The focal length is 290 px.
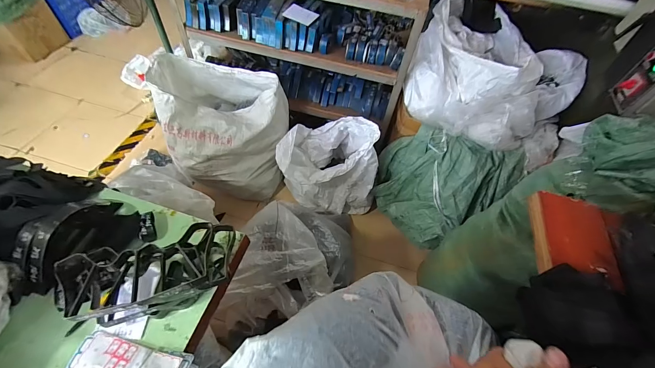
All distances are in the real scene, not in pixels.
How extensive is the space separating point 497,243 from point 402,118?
26.48 inches

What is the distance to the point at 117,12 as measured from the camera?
4.572 ft

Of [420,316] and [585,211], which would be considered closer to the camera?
[420,316]

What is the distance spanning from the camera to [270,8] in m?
1.28

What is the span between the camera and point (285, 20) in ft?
4.04

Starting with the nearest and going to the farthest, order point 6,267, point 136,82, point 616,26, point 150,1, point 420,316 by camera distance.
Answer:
point 420,316 < point 6,267 < point 616,26 < point 150,1 < point 136,82

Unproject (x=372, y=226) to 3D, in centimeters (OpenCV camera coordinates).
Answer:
(26.1, 24.5, 168.7)

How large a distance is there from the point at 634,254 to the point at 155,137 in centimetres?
218.8

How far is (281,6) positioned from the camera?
50.10 inches

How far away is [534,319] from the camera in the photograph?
1.465ft

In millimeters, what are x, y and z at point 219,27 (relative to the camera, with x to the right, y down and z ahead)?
(-497, -718, 1338)

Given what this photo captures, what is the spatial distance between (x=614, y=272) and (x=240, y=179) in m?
1.46

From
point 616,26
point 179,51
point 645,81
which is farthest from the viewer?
point 179,51

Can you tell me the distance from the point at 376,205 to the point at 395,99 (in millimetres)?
598

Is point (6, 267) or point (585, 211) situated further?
point (6, 267)

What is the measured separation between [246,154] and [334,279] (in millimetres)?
744

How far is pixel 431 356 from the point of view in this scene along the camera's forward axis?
0.39 m

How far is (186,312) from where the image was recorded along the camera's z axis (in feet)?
2.17

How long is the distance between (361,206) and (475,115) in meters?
0.73

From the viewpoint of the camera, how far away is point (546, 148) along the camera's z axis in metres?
1.18

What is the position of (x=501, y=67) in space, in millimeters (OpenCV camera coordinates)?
(628, -421, 1055)

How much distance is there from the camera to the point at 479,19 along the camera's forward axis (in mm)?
1315

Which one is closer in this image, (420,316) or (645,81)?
(420,316)
